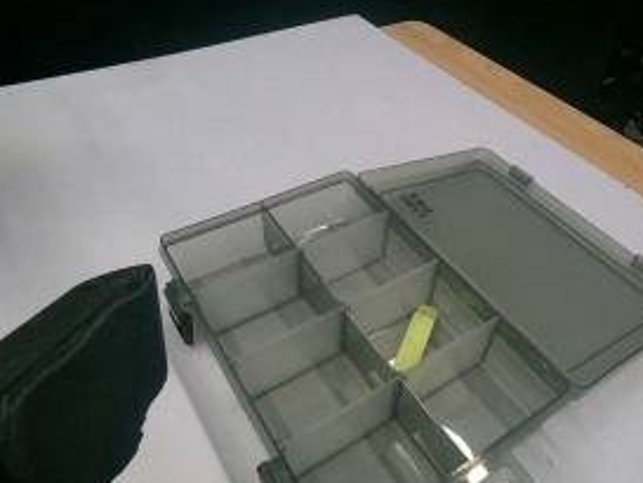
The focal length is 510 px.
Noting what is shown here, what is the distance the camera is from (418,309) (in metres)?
0.31

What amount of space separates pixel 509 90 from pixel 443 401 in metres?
0.40

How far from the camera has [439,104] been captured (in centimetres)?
49.2

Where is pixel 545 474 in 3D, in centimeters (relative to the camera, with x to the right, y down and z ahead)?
(11.1, 11.5, 24.2)

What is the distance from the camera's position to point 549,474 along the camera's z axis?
0.24 meters

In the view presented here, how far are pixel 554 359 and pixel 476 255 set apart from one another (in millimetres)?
87

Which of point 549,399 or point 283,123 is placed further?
point 283,123

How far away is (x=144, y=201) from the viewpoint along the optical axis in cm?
38.8

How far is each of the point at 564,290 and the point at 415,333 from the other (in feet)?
0.35

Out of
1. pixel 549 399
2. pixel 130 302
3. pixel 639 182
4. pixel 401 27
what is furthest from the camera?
pixel 401 27

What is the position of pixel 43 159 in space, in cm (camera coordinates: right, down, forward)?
(-21.9, -6.5, 42.5)

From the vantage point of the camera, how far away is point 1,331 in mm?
307

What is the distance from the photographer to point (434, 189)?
38.1cm

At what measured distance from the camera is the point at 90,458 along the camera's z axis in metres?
0.07

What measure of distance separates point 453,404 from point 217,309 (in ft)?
0.45

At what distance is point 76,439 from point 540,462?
24.5 centimetres

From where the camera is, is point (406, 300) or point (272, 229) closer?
point (406, 300)

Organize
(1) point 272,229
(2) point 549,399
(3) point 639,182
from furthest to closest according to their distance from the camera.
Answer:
(3) point 639,182 → (1) point 272,229 → (2) point 549,399

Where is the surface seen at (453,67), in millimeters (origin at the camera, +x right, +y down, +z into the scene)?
(152, -201, 579)

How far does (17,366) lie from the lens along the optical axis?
58mm

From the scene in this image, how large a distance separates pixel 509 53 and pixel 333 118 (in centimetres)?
148.9

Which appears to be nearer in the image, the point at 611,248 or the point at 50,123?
the point at 611,248

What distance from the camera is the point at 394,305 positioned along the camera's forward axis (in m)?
0.29
